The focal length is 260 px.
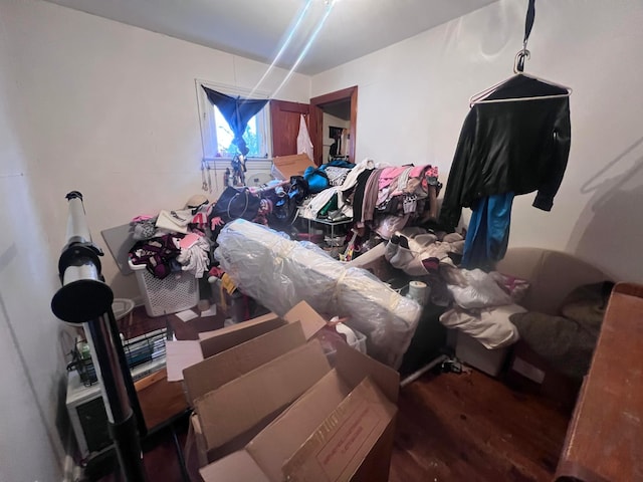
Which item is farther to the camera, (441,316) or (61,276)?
(441,316)

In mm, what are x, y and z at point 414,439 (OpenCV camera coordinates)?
(462, 987, 1301)

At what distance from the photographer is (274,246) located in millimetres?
1609

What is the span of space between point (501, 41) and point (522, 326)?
79.0 inches

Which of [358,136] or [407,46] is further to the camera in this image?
[358,136]

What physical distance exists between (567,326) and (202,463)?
1.76 m

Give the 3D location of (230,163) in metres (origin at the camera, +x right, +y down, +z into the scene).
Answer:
(-1.09, -0.93, 3.13)

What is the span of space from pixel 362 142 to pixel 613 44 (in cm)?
198

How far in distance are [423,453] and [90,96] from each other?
3.47m

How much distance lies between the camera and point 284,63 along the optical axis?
3.19m

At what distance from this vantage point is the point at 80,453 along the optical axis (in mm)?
1190

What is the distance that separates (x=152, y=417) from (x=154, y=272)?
1.25 metres

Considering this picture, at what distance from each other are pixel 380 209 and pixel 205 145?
2.11 m

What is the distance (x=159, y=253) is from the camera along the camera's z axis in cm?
223

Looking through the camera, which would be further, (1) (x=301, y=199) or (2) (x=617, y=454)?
(1) (x=301, y=199)

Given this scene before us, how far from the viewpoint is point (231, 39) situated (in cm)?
258

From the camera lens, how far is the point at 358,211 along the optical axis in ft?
7.50

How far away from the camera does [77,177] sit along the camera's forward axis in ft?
7.43

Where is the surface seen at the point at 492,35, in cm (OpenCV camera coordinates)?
(128, -154, 196)

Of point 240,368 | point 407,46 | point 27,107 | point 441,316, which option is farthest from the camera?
point 407,46

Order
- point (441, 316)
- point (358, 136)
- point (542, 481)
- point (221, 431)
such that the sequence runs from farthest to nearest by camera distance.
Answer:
point (358, 136) → point (441, 316) → point (542, 481) → point (221, 431)

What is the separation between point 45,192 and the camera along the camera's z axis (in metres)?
2.11

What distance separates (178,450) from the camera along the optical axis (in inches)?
44.8
